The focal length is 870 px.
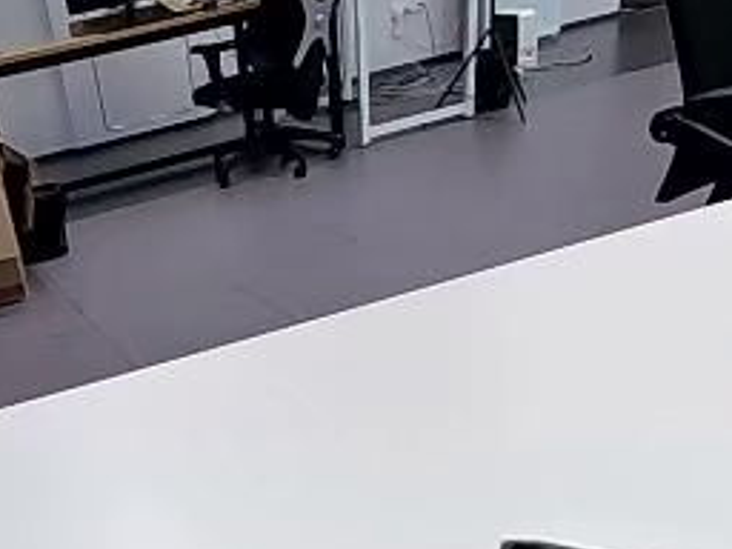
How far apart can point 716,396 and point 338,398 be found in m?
0.162

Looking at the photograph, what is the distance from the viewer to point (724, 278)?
54.4 centimetres

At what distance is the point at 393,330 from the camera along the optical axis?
508 mm

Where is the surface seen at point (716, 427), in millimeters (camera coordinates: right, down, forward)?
(141, 65, 392)

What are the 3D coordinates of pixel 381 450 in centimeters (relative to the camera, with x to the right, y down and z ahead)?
(0.8, 7.6, 38.6)

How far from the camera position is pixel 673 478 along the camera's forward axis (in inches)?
14.10

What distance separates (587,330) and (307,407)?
0.510ft

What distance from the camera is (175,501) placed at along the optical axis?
352 mm

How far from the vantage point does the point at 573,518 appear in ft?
1.100

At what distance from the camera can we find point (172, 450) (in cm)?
39.3

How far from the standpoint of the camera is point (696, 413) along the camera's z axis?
0.403 metres

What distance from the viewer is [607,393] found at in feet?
1.393

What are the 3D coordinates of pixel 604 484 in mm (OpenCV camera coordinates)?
(92, 82, 356)

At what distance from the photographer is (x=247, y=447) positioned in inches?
15.48
